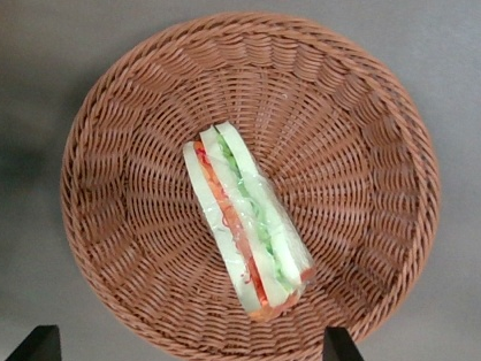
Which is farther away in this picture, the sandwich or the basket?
basket
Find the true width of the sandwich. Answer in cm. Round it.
5
